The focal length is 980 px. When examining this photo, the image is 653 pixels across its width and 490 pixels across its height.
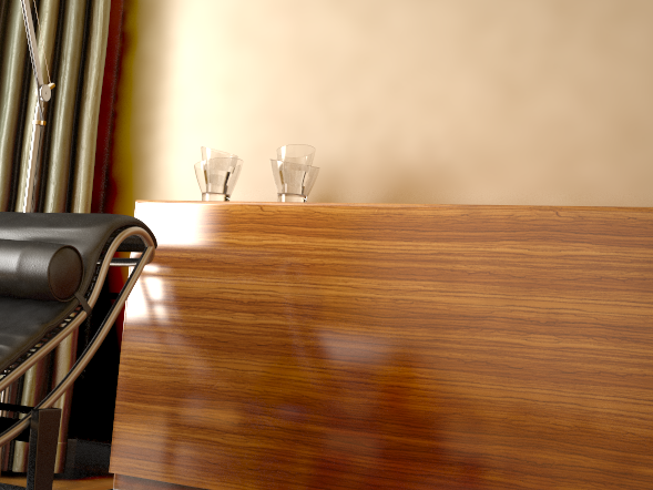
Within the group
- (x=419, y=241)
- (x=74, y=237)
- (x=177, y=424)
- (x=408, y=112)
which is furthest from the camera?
(x=408, y=112)

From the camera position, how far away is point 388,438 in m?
2.61

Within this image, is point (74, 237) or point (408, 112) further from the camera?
point (408, 112)

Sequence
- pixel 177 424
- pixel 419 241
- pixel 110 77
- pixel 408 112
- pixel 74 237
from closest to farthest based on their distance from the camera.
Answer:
1. pixel 74 237
2. pixel 419 241
3. pixel 177 424
4. pixel 408 112
5. pixel 110 77

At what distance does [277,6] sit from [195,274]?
1.07 metres

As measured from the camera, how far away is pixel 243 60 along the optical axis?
11.2 feet

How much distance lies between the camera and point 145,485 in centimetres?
292

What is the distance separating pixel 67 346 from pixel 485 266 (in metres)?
1.49

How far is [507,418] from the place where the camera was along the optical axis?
2496mm

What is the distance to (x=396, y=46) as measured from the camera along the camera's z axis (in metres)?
3.19

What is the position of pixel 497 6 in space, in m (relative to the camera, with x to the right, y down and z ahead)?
(0.54, -0.75, 3.06)

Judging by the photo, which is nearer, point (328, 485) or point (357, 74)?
point (328, 485)

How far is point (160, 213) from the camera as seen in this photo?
9.73ft

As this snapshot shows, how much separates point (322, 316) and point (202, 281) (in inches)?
15.6

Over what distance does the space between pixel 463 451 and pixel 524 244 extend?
539 millimetres

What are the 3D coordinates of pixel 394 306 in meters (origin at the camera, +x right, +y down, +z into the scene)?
(0.18, 0.16, 2.64)

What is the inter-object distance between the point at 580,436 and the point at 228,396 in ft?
3.14

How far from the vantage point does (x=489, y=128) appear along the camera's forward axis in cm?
304

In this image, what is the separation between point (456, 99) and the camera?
3.09m

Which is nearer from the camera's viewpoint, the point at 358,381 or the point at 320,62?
the point at 358,381

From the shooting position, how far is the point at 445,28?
3125mm

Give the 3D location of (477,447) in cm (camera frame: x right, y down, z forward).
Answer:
(37, 50, 252)

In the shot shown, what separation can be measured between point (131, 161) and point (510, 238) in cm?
160
